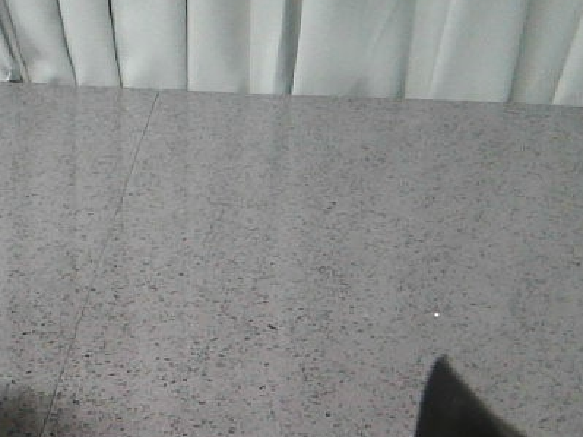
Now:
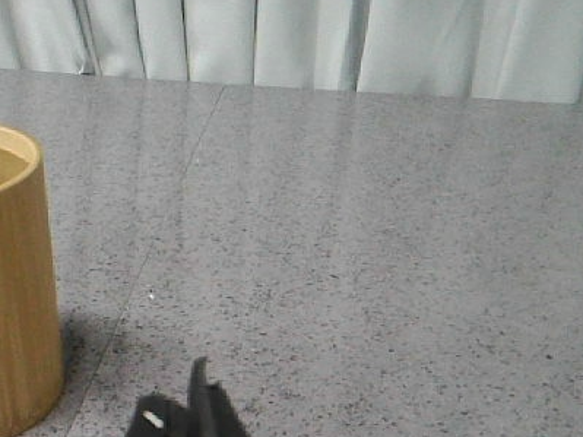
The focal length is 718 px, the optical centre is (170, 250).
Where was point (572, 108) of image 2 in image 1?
[503, 108]
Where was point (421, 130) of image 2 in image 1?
[356, 141]
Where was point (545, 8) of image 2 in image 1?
[476, 9]
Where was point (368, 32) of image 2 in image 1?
[301, 35]
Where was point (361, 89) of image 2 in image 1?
[296, 92]
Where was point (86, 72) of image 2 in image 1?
[14, 79]
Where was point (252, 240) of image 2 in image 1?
[188, 286]
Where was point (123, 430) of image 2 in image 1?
out of view
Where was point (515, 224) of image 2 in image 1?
[446, 253]
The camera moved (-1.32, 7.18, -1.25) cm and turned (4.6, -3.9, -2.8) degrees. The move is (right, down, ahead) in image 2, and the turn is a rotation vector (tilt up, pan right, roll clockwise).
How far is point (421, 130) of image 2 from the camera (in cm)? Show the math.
In image 1: (356, 141)
Lens distortion: small
Without the rotation = (356, 141) rotated by (-4.6, 3.9, 2.8) degrees = (411, 208)
Shift in y = 208 - 130 = 78 px
Pixels from centre = 208 - 250 = -42 px
Depth = (focal length * move down - pixels from centre * move ahead) / shift = (718 * 7.18 - (-42) * (-1.25)) / 78 = (5155.24 - 52.5) / 78 = 5102.74 / 78 = 65.4 cm
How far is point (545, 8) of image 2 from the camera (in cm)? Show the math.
In image 1: (476, 9)
Lens distortion: small
Without the rotation = (476, 9) rotated by (-4.6, 3.9, 2.8) degrees = (538, 81)
Shift in y = 81 - 8 = 73 px
Pixels from centre = 81 - 250 = -169 px
Depth = (focal length * move down - pixels from centre * move ahead) / shift = (718 * 7.18 - (-169) * (-1.25)) / 73 = (5155.24 - 211.25) / 73 = 4943.99 / 73 = 67.7 cm
